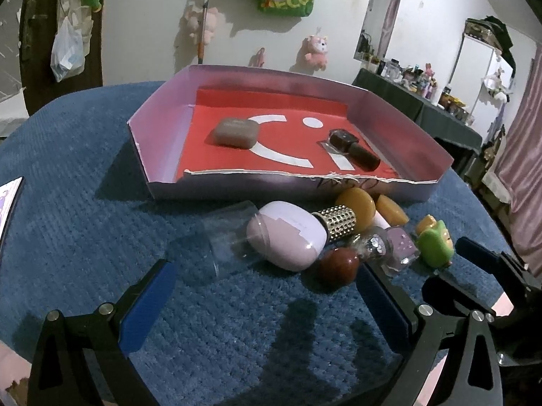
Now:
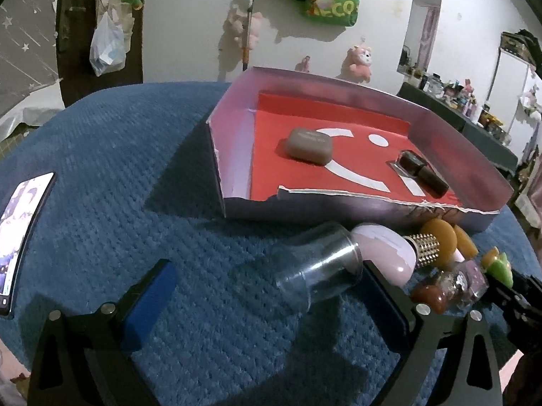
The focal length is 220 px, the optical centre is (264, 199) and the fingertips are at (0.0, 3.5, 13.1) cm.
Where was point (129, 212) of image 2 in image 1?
[82, 202]
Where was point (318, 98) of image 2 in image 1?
[256, 89]
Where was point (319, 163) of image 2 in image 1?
[243, 147]
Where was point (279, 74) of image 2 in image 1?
[217, 70]
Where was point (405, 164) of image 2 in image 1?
[335, 142]
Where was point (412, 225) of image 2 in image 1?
[326, 196]
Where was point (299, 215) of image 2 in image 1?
[218, 193]
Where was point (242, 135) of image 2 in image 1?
[178, 128]
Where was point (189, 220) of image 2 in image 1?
[127, 203]
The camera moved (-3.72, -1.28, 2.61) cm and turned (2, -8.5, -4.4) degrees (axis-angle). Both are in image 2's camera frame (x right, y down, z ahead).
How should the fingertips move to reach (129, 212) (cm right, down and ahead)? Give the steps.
Match in image 1: (82, 202)
Lens distortion: too large to triangulate
Estimated depth ≈ 14.3 cm
Right of the camera ≈ -10.2 cm
Down from the camera ≈ 1.0 cm
Offset = (right, down, depth) − fingertips = (-10.2, 1.0, 14.3) − (0.0, 3.5, 13.1) = (-10.2, -2.5, 1.2) cm
Between the fingers? no
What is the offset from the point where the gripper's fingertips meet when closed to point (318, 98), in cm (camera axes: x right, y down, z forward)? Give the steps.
Match in image 1: (256, 89)
Lens distortion: too large to triangulate
Estimated depth ≈ 29.5 cm
Right of the camera ≈ 8.0 cm
Down from the camera ≈ -15.1 cm
Offset = (right, down, depth) − fingertips = (8.0, -15.1, 29.5) − (0.0, 3.5, 13.1) = (8.0, -18.6, 16.4) cm
Between the fingers? no
